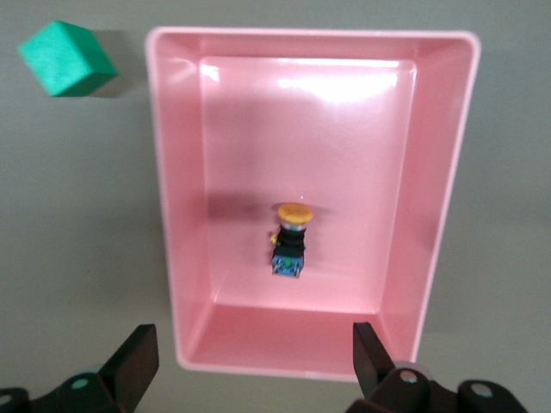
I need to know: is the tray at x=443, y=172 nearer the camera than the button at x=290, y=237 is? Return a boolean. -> True
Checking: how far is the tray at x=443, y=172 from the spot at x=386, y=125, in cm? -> Approx. 9.5 centimeters
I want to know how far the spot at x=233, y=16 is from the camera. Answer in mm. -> Approx. 323 millimeters
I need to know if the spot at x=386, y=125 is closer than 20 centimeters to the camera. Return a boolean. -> False
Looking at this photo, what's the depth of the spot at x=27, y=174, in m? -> Approx. 0.394 meters
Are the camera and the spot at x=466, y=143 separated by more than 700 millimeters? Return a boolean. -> False
